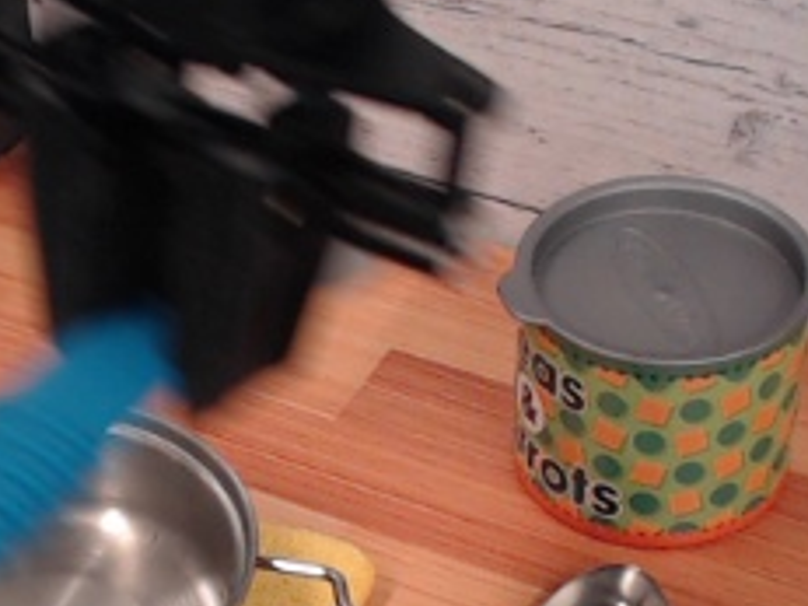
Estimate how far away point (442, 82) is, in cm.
32.1
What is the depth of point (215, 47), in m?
0.323
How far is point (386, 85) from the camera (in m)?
0.317
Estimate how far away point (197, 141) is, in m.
0.342
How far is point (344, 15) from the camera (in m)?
0.337
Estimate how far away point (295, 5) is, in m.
0.328
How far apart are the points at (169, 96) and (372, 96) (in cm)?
4.4
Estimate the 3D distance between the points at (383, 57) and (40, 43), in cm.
6.6
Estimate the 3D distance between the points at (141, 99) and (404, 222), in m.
0.050
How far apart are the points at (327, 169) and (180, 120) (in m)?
0.027
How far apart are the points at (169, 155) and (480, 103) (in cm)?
5.7
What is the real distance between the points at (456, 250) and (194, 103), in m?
0.053
